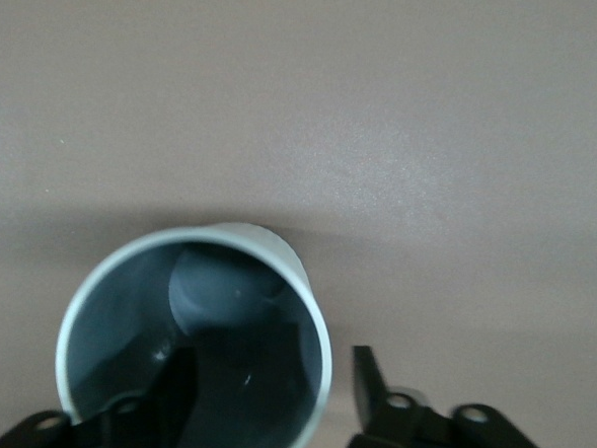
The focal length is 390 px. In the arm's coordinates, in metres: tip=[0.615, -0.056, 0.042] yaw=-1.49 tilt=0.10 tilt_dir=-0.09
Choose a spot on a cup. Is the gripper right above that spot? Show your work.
Cup: pixel (226, 281)
Where the gripper would land: (276, 338)
Offset right in the picture ≈ -0.025 m
Offset up in the picture ≈ 0.028 m
Picture right, in the arm's axes = (cos(yaw), sin(yaw)) = (cos(-1.49), sin(-1.49)) = (0.081, -0.997)
Picture up, in the arm's axes = (-sin(yaw), cos(yaw)) = (0.997, 0.081)
Move = offset right × picture right + offset up × picture up = -0.025 × (0.081, -0.997) + 0.028 × (0.997, 0.081) = (0.026, 0.027) m
Goal = tip + move = (0.615, -0.056) + (0.026, 0.027) = (0.641, -0.029) m
Distance to move = √(0.026² + 0.027²) = 0.037 m
Lined up (within 0.02 m)? 0.037 ≥ 0.02, so no
